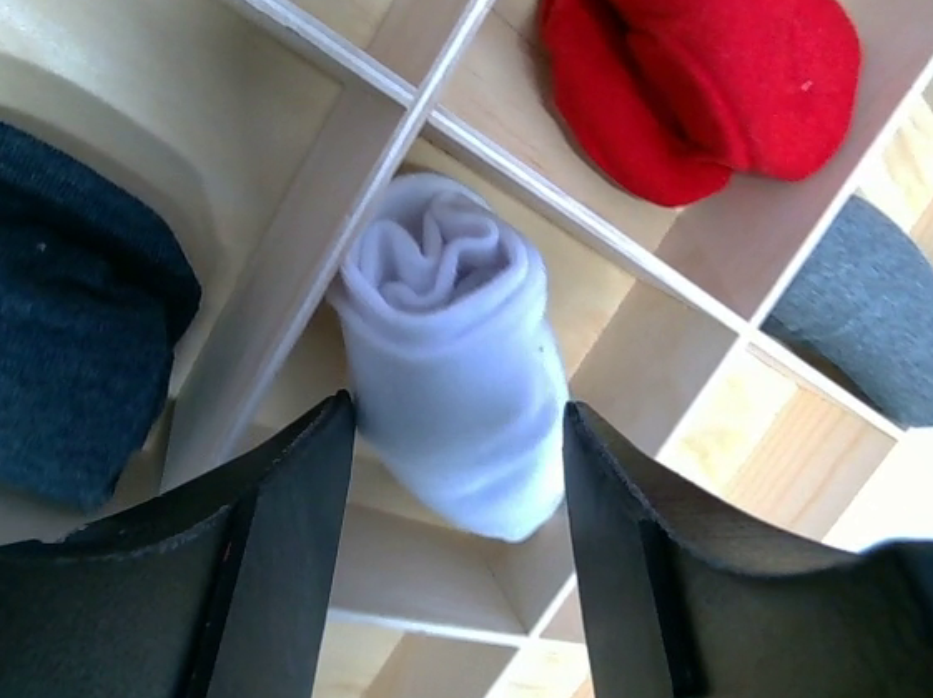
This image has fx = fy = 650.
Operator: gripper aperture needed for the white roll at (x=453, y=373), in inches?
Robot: Roughly 1.8in.
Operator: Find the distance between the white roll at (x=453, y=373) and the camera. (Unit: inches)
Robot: It's about 5.3in away.
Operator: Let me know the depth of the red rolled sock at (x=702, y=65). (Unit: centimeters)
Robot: I'd say 14.1cm.
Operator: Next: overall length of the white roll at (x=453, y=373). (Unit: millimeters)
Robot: Somewhere around 88mm.
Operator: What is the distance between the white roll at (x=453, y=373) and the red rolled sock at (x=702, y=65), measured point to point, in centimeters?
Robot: ~8.6cm
